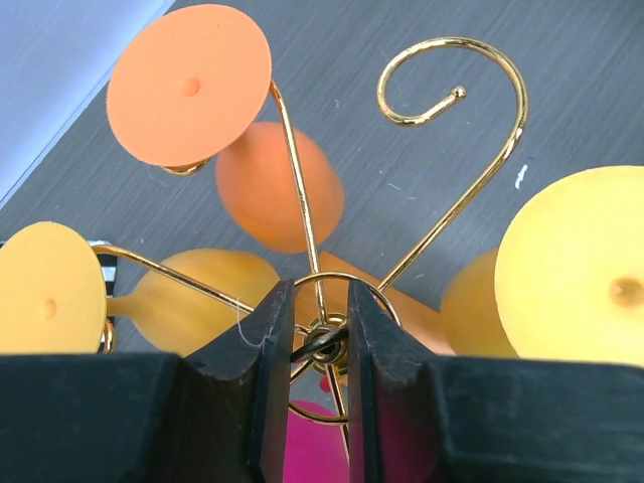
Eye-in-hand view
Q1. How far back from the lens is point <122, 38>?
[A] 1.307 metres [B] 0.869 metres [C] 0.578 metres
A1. [C] 0.578 metres

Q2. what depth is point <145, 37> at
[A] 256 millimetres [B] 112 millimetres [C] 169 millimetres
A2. [C] 169 millimetres

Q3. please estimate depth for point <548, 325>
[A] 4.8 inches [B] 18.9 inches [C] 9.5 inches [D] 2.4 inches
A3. [A] 4.8 inches

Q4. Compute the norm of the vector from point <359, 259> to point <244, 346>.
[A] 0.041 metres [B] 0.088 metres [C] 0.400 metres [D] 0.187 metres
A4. [C] 0.400 metres

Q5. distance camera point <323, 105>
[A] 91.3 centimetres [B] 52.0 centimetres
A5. [B] 52.0 centimetres

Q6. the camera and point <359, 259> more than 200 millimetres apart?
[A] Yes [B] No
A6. [A] Yes

